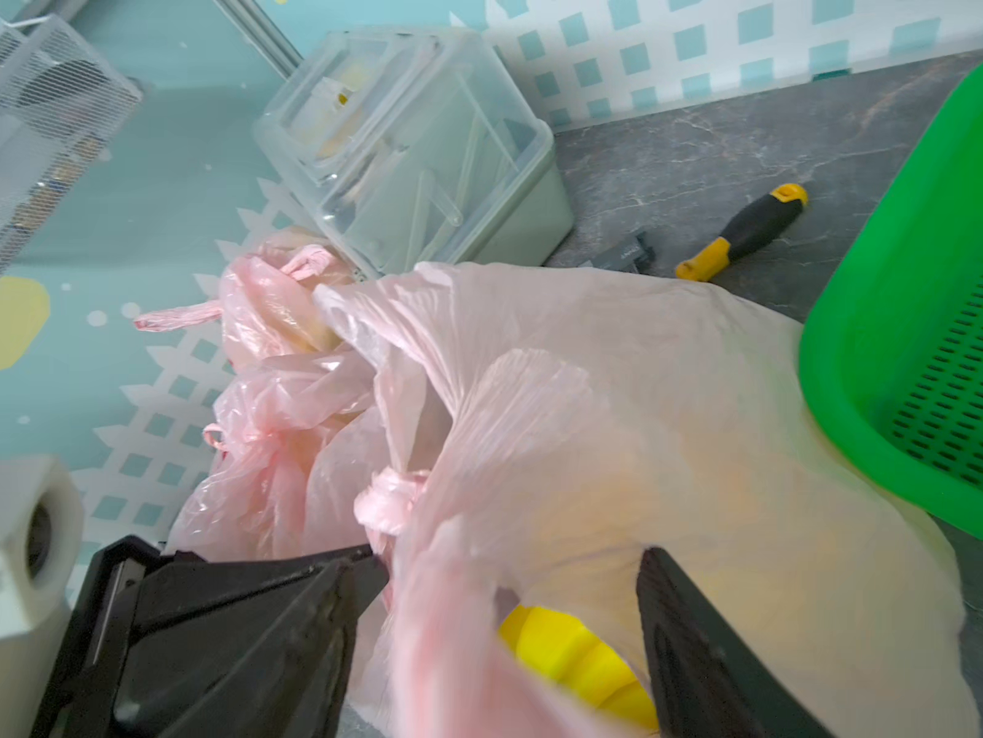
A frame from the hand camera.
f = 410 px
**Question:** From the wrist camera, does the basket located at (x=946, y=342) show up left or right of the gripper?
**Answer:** right

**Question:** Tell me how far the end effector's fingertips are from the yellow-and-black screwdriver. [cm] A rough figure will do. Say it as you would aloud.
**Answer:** thirty-six centimetres

